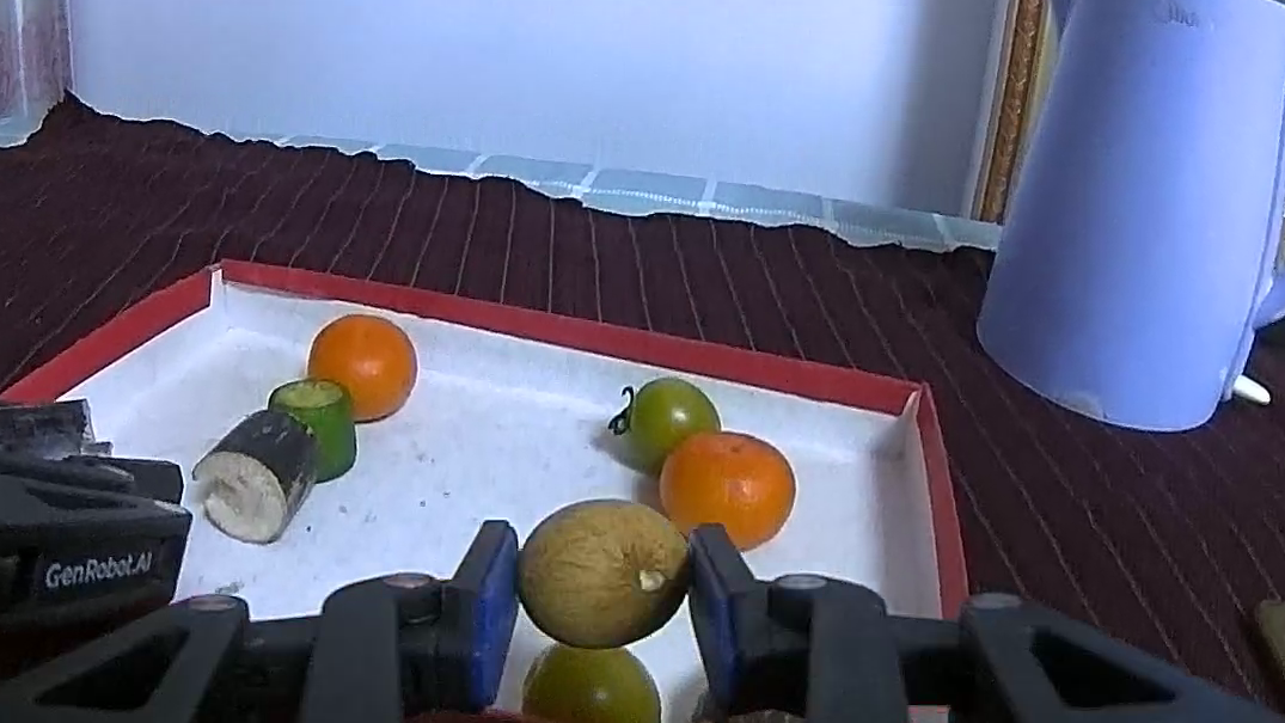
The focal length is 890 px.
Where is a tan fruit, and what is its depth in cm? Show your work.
Location: (601, 571)
Opposite edges: (603, 500), (603, 648)
Apparent size = 648 - 500 = 148 px
Real size: about 2.3 cm
Distance = focal length * real size / apparent size = 890 * 2.3 / 148 = 13.8 cm
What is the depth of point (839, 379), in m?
0.342
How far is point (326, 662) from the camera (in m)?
0.076
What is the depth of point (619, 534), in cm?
13.2
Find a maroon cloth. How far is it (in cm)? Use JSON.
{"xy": [1158, 539], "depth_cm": 30.4}
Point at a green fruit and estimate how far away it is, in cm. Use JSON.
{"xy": [587, 691], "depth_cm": 19.8}
